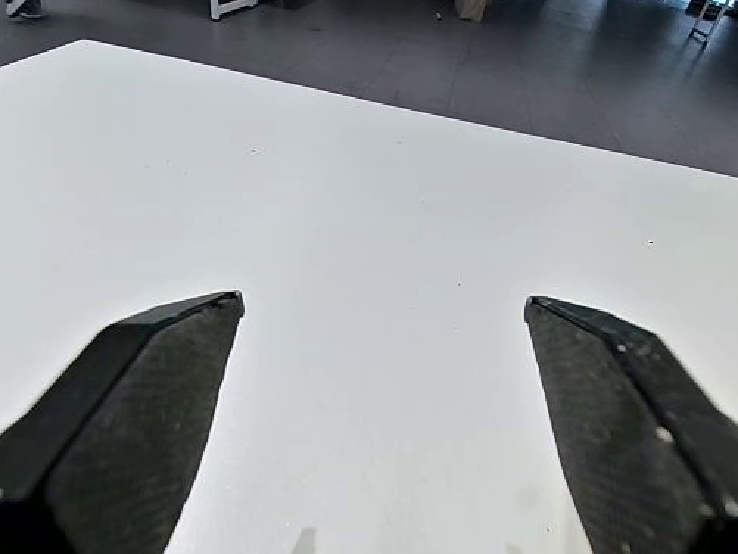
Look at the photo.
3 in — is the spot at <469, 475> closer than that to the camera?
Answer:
No
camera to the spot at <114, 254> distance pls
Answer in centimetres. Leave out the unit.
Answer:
22.7
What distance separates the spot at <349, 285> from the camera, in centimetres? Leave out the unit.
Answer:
22.5
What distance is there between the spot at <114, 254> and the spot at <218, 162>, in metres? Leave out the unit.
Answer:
0.103
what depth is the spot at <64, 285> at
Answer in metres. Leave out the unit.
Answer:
0.209
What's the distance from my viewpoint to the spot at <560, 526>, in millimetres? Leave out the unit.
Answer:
146
